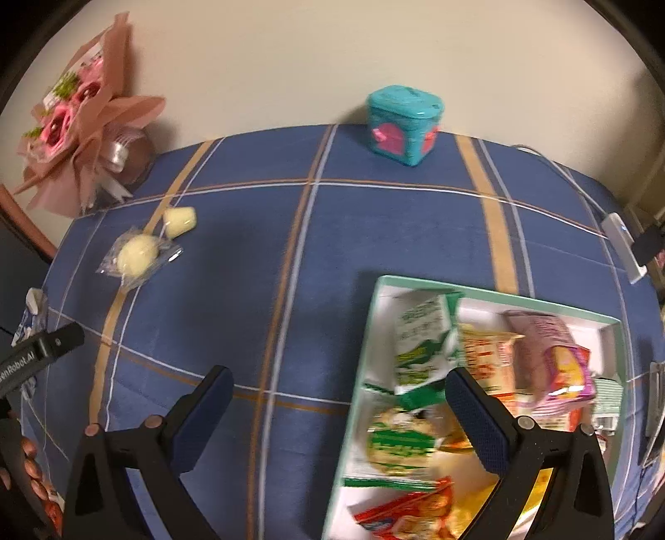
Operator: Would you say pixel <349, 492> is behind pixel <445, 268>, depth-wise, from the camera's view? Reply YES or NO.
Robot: NO
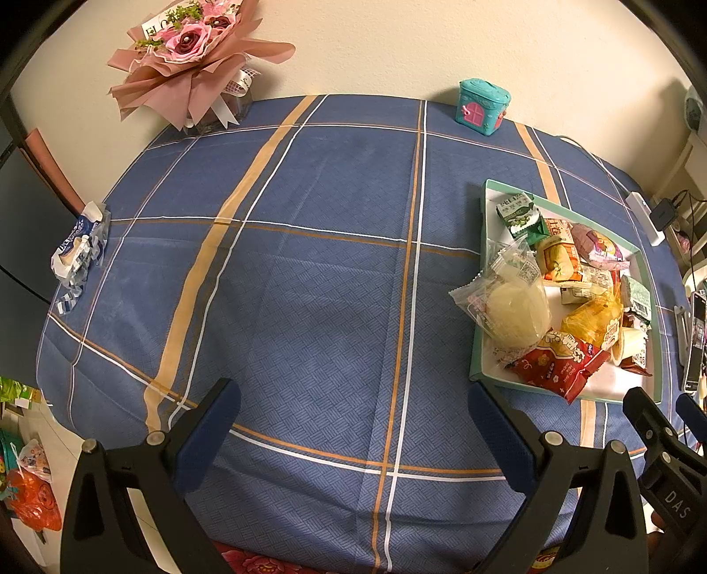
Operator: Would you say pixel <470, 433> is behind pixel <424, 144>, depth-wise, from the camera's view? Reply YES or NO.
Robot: NO
